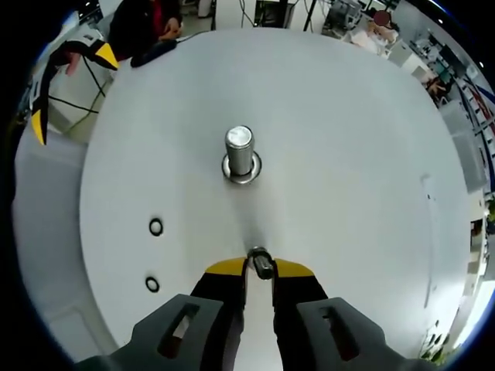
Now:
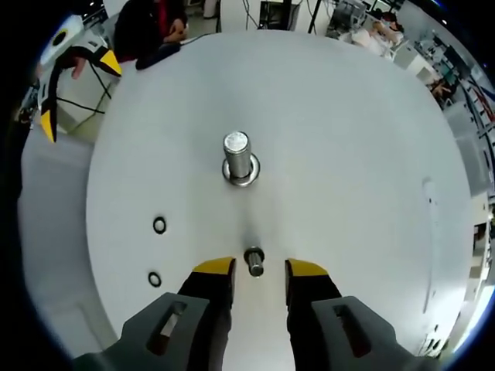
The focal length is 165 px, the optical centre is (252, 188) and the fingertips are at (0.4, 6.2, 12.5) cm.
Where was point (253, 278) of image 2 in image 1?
[261, 280]
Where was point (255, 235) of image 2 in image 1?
[257, 235]
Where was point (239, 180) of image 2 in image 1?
[239, 178]
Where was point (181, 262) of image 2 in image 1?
[179, 266]
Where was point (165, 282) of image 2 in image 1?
[163, 287]
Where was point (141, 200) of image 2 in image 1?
[136, 201]
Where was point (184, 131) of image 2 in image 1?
[181, 129]
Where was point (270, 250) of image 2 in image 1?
[273, 251]
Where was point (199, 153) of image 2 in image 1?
[196, 151]
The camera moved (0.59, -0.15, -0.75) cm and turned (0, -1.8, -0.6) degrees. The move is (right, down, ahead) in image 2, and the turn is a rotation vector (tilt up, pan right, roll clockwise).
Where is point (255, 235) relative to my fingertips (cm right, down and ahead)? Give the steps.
Match in image 1: (257, 235)
Lens distortion: small
With the camera's turn undone = (257, 235) rotated by (0, 1.8, 0.6) degrees = (262, 235)
Disparity in x = 262 - 255 = 7 px, too small to triangulate
Estimated depth ≈ 15.6 cm
Right of the camera = (x - centre x) · depth / focal length = (255 - 252) · 15.6 / 165 = 0.3 cm
Down from the camera = (y - centre y) · depth / focal length = (235 - 188) · 15.6 / 165 = 4.4 cm
From the fingertips = (right, down, depth) - fingertips = (0.3, 4.4, 15.6) - (0.4, 6.2, 12.5) = (-0.1, -1.8, 3.1) cm
Between the fingers? no
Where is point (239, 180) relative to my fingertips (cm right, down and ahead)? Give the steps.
Match in image 1: (239, 178)
Lens distortion: small
With the camera's turn undone = (239, 178) rotated by (0, 1.8, 0.6) degrees = (244, 178)
Disparity in x = 244 - 239 = 5 px, too small to triangulate
Estimated depth ≈ 15.2 cm
Right of the camera = (x - centre x) · depth / focal length = (239 - 252) · 15.2 / 165 = -1.2 cm
Down from the camera = (y - centre y) · depth / focal length = (180 - 188) · 15.2 / 165 = -0.7 cm
From the fingertips = (right, down, depth) - fingertips = (-1.2, -0.7, 15.2) - (0.4, 6.2, 12.5) = (-1.6, -6.9, 2.7) cm
Between the fingers? no
